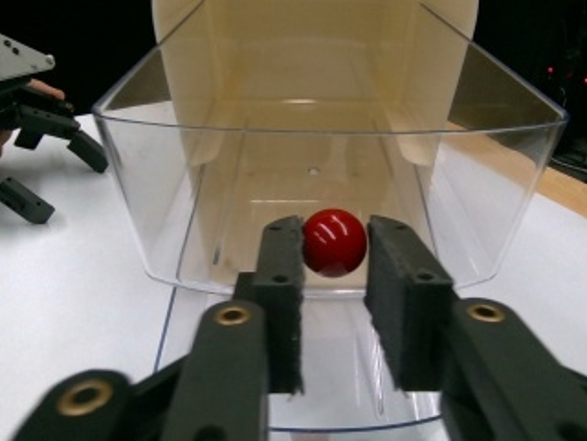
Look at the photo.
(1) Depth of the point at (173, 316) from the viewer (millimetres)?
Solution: 252 mm
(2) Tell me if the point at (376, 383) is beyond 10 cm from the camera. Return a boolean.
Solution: True
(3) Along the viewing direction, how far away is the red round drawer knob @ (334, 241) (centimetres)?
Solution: 9.9 cm
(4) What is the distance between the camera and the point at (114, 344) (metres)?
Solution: 0.235 m
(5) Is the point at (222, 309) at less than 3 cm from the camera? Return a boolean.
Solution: False
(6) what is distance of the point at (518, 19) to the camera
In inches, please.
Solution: 60.1 in
